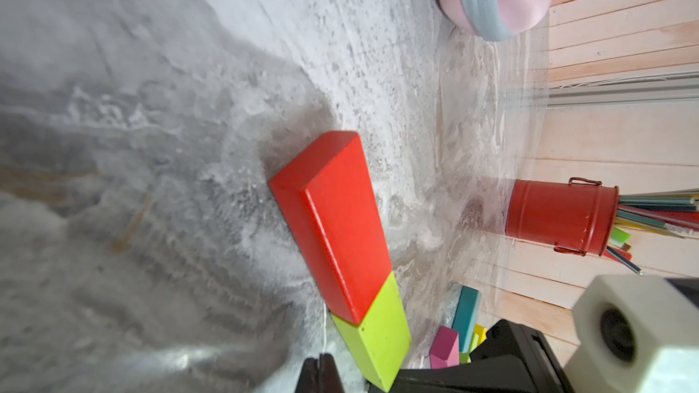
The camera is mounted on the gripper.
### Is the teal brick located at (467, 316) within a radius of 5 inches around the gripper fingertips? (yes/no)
no

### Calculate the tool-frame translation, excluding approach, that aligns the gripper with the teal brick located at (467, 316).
right 5.8 inches, down 4.8 inches

